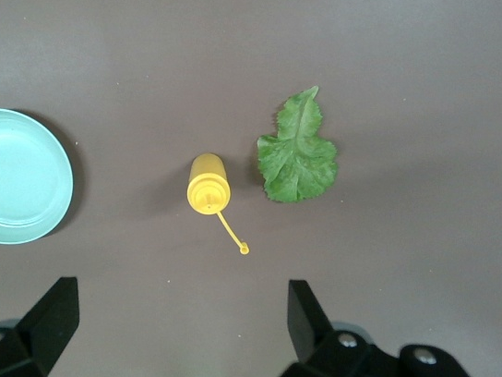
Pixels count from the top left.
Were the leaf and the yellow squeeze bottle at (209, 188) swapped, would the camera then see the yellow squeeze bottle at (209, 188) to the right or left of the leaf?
right
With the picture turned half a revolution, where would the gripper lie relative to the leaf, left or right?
right
